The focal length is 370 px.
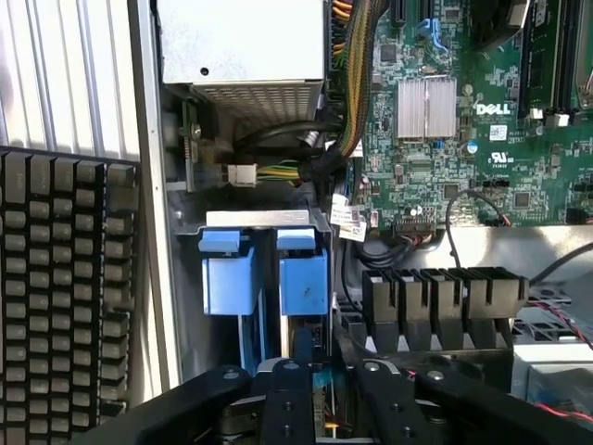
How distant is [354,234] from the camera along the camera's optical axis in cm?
24.1

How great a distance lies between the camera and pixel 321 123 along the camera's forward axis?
0.696 ft

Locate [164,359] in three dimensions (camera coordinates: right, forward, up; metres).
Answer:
(-0.056, 0.154, -0.056)

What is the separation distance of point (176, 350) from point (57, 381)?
23.1 cm

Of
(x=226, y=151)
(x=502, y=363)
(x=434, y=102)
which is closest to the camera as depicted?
(x=226, y=151)

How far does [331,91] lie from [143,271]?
0.716 feet

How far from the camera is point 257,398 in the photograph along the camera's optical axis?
0.098 m

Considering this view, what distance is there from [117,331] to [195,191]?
0.625 ft

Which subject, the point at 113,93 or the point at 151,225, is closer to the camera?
the point at 151,225

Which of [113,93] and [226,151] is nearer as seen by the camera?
[226,151]

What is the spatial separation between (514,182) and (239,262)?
24.6 centimetres

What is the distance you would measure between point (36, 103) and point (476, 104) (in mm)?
363

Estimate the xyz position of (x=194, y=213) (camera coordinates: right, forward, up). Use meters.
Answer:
(-0.048, 0.173, 0.006)

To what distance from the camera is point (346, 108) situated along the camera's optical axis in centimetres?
21.4

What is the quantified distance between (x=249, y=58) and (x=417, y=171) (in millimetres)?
191

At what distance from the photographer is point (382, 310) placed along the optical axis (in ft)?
0.759

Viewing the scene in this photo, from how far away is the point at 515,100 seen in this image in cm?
28.2

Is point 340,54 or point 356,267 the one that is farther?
point 356,267

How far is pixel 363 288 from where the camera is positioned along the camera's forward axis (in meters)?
0.253

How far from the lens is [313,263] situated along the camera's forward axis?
162 mm

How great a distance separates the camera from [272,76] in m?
0.140

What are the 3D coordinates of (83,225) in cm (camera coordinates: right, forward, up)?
(-16.7, 28.5, 0.1)

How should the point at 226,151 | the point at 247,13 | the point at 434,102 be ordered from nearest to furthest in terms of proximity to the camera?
the point at 247,13 < the point at 226,151 < the point at 434,102
